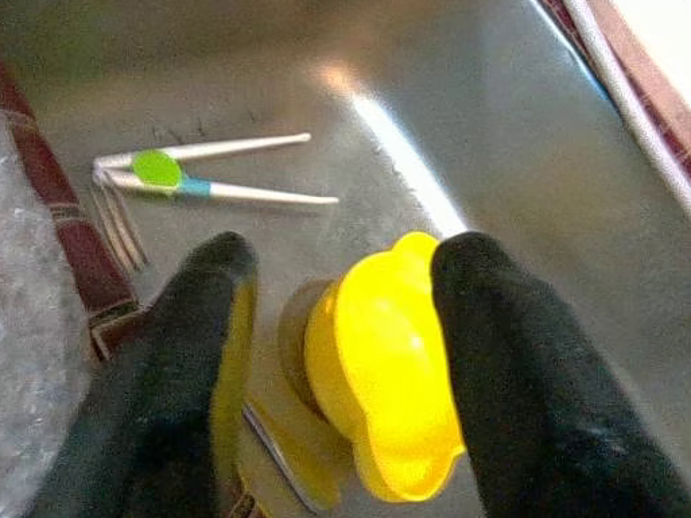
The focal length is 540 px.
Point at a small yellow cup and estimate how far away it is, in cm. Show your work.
Pixel: (373, 344)
Edge pixels: (365, 258), (397, 501)
Size in the image = sqrt((397 - 365)^2 + (501 - 258)^2) = 245 px
Actual size: about 11.9 cm
Depth = focal length * actual size / size in the image = 540 * 11.9 / 245 = 26.2 cm
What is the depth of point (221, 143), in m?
0.33
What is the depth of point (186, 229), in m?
0.30
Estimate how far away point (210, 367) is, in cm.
6.5
